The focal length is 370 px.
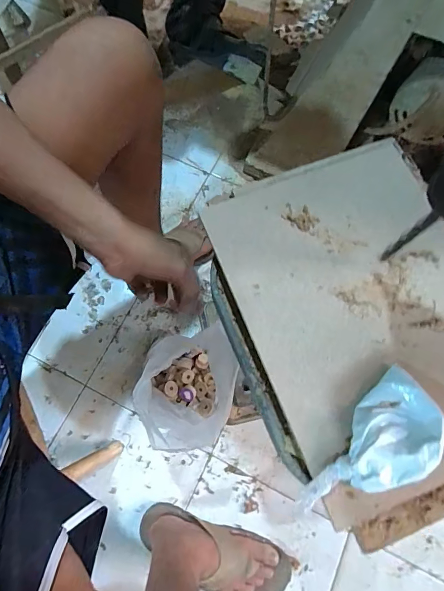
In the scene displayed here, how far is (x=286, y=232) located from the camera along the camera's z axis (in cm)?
33.8

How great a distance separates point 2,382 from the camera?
0.35 metres

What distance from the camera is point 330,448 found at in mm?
287

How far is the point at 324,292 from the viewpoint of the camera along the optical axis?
0.32m

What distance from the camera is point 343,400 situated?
0.30 m

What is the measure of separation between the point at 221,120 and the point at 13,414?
2.891 feet

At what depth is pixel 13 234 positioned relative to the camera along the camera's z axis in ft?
1.25

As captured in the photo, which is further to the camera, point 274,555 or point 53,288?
point 274,555

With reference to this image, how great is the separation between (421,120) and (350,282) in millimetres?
539

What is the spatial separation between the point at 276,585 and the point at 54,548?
1.682 ft

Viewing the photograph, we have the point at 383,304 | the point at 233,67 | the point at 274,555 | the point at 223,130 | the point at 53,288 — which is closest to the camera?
the point at 383,304

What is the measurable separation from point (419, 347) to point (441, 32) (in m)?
0.48

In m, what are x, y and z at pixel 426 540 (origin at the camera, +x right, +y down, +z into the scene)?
(0.382, 0.459, 0.730)

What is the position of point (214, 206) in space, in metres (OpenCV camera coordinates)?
(-0.007, -0.085, 0.345)

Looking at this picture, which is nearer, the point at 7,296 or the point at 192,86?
the point at 7,296

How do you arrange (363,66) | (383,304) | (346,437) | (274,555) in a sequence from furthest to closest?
(274,555) > (363,66) > (383,304) > (346,437)

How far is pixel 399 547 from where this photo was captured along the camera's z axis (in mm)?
728

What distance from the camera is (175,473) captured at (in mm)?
734

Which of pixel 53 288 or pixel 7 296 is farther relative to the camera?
pixel 53 288

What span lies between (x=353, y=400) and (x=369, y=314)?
0.239 ft

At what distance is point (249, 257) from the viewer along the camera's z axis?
329 mm

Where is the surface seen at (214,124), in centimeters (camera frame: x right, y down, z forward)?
(-2.1, -46.2, 97.0)

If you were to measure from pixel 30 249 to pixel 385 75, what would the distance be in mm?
598
